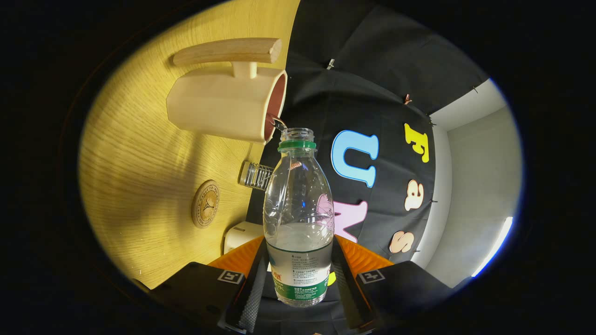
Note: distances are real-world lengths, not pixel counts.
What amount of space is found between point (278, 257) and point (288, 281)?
0.098 ft

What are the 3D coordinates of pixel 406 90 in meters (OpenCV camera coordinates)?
(0.850, -0.770, 0.845)

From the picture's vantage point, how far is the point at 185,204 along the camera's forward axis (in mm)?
165

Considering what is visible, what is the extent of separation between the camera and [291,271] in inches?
3.77

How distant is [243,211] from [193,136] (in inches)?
14.25

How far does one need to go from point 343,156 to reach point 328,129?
184 mm

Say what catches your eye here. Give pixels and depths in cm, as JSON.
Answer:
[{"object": "bottle", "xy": [298, 219], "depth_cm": 10.2}, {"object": "cup", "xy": [228, 104], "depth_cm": 9.7}]

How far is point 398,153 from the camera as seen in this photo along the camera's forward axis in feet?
2.934

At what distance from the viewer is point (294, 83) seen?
30.60 inches

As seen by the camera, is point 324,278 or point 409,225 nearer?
point 324,278

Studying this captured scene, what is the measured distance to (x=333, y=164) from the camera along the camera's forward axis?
0.754 meters

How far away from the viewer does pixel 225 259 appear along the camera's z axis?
8.5cm

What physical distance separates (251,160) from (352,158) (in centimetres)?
53.2

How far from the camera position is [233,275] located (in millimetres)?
62

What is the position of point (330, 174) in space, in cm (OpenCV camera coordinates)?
(14.1, 0.6, 74.5)

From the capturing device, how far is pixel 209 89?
90 millimetres

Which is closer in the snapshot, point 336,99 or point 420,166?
point 336,99

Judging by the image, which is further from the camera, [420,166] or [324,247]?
[420,166]
